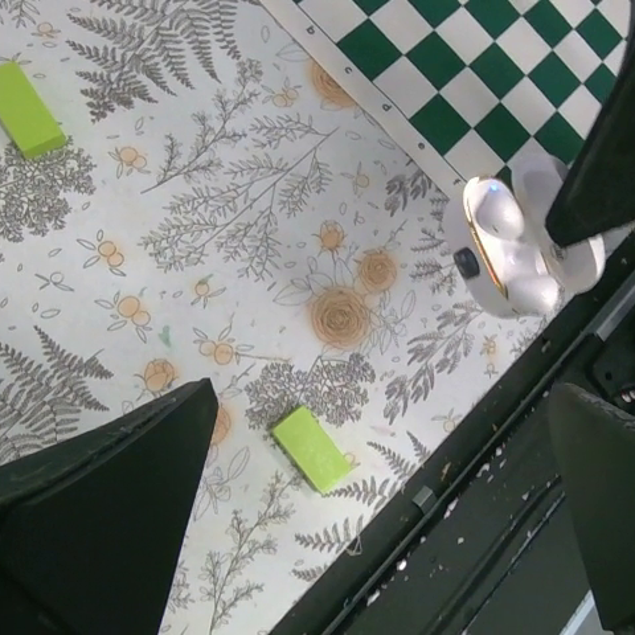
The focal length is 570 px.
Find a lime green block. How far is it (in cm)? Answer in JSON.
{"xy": [20, 111], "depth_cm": 32.0}
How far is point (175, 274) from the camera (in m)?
0.345
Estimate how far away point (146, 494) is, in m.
0.112
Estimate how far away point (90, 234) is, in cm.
33.3
